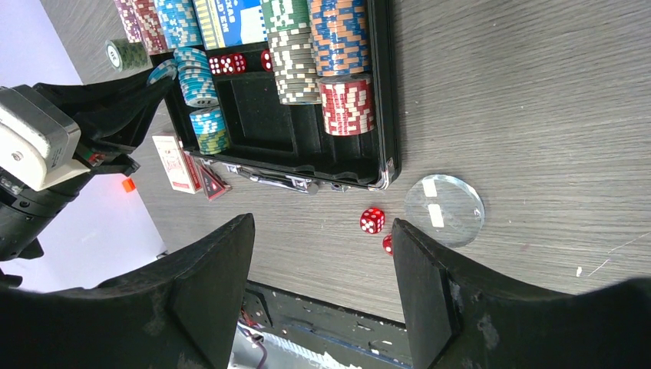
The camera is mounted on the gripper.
Q: Which is further into the scene, the surface at (430, 252) or the surface at (252, 115)? Return JSON.
A: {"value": "surface at (252, 115)"}
Q: How far off is the surface at (431, 344) from whoever took this picture? Measure in cm. Return JSON.
A: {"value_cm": 9.0}
Q: How far apart, point to point, are the surface at (252, 115) and the surface at (381, 206)? Measure in cm. Return JSON.
A: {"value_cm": 16.8}
Q: What's the depth to the surface at (550, 99)? Measure in cm. Return JSON.
A: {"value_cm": 19.7}
Q: Is it the surface at (137, 247) or the surface at (483, 190) that's closer to the camera? Return JSON.
A: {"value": "surface at (483, 190)"}
